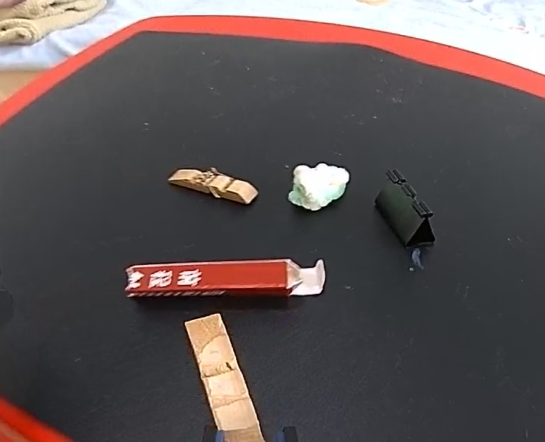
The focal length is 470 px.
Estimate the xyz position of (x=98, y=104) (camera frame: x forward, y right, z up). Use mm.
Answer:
(400, -154, 112)

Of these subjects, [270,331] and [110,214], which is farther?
[110,214]

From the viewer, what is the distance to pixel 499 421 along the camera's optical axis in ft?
0.55

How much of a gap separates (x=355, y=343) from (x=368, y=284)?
36 mm

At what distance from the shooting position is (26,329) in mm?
214

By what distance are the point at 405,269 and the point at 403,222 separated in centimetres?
2.7

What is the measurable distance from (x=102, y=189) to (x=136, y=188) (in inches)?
0.99

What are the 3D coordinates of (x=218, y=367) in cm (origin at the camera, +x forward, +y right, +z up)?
(13.3, -1.6, -4.3)

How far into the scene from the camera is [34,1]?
71.8 cm

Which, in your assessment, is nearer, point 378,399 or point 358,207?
point 378,399

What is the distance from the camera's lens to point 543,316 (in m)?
0.21

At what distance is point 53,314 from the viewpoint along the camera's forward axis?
8.69 inches

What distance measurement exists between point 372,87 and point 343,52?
86 mm

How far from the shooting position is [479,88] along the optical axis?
0.41 m

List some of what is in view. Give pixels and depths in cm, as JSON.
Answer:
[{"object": "light wooden strip", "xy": [226, 388], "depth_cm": 12.8}]

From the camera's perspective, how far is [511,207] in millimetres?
274

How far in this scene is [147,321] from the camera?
8.46 inches

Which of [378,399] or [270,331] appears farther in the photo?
[270,331]
